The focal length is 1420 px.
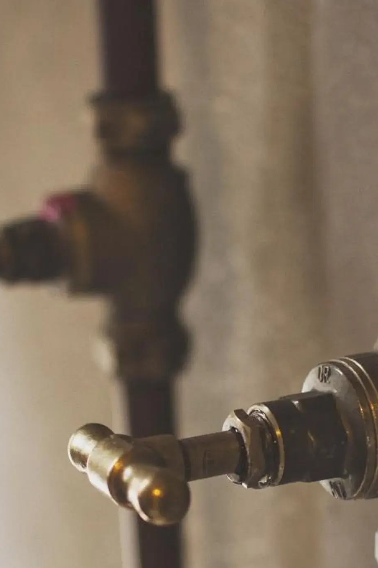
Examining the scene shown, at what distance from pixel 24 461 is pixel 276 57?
0.52 m

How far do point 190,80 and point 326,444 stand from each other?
39 cm

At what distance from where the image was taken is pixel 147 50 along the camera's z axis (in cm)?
78

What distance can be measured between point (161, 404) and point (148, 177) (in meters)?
0.14

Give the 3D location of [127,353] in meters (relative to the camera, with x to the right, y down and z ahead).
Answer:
(-0.04, 0.04, 0.82)

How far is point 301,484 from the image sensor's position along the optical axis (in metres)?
0.78

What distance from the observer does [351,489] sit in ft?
1.70

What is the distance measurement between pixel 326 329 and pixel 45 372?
0.41 m

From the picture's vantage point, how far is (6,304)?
45.3 inches

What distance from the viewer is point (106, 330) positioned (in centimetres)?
82

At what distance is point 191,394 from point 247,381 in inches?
2.8

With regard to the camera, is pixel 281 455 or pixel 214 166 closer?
pixel 281 455

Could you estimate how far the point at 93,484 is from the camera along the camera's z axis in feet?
1.54

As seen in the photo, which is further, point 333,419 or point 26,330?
point 26,330

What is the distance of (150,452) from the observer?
460 mm

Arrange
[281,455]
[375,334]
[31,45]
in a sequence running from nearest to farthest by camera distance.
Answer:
[281,455] → [375,334] → [31,45]

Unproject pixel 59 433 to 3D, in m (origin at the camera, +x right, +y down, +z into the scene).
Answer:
(-0.10, 0.11, 1.09)

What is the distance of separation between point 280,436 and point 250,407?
0.10 feet

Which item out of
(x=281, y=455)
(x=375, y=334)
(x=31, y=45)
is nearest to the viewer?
(x=281, y=455)

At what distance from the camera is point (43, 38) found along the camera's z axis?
102cm

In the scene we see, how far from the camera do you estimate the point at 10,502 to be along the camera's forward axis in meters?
1.21

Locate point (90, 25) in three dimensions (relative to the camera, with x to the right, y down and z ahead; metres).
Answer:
(-0.07, -0.17, 0.96)

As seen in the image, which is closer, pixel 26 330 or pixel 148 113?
pixel 148 113
